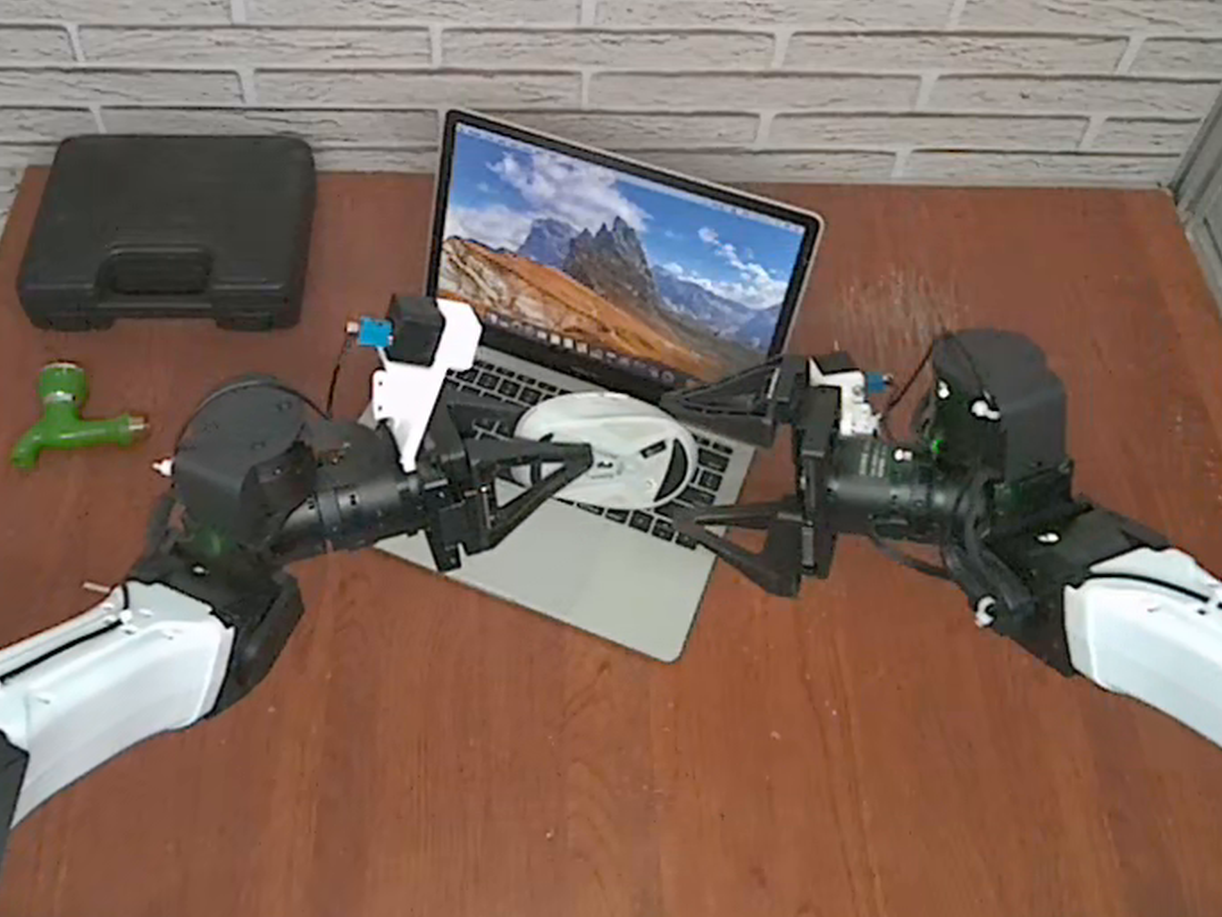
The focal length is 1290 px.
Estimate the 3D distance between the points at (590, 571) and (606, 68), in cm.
46.0
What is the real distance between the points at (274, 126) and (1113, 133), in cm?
79.2
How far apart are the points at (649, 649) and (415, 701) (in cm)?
17.1
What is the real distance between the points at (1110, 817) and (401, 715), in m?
0.484
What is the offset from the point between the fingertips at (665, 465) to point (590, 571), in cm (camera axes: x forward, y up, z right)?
16.5, -9.8, -3.6
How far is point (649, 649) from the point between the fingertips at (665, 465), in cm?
19.7
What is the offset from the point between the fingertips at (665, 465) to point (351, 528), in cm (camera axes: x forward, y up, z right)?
-8.7, -2.4, -18.4
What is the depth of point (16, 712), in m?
0.500
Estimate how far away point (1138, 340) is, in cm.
113.0
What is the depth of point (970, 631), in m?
0.949
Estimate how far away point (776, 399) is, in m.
0.725
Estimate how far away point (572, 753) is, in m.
0.886
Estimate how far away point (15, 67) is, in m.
1.166
